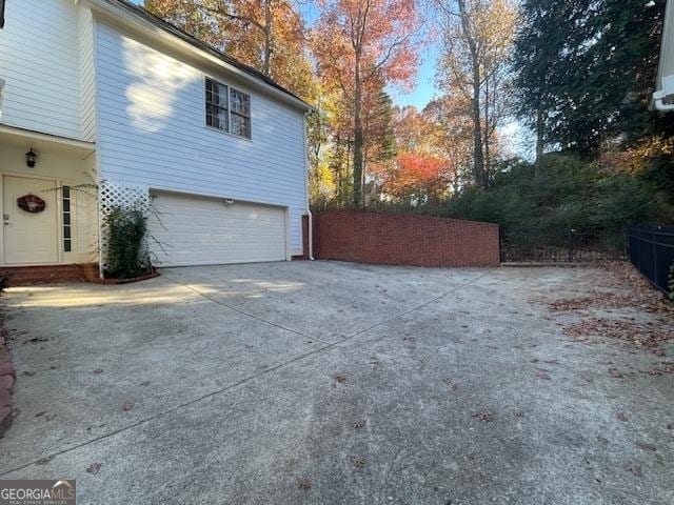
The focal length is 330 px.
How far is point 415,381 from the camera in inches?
112

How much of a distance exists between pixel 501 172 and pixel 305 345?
14601 millimetres

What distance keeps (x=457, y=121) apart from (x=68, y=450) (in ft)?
73.4

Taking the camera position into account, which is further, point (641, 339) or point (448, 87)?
point (448, 87)

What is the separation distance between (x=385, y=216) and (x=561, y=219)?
6098mm

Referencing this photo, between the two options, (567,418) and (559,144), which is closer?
(567,418)

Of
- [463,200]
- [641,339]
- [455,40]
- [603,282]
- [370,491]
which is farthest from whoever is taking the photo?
[455,40]

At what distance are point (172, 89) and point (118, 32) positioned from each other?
140cm

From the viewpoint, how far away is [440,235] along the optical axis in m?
11.1

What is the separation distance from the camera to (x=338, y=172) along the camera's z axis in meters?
23.8

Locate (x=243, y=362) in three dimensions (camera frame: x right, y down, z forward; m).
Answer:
(-0.92, 1.08, 3.21)

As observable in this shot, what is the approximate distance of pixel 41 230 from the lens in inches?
273

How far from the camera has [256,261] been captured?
393 inches

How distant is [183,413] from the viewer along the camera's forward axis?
2.33 m

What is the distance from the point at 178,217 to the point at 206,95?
3432 mm

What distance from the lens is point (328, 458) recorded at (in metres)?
1.91

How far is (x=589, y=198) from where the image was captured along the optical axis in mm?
11820

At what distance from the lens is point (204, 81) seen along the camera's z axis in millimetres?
8688

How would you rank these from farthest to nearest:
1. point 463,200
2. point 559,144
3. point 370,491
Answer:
point 463,200 > point 559,144 > point 370,491

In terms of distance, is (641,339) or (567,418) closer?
(567,418)

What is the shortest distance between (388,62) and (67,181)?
1562cm

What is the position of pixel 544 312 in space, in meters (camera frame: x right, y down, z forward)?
(3.27, 0.95, 5.15)

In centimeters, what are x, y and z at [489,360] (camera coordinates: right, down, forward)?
(153, 108, 328)
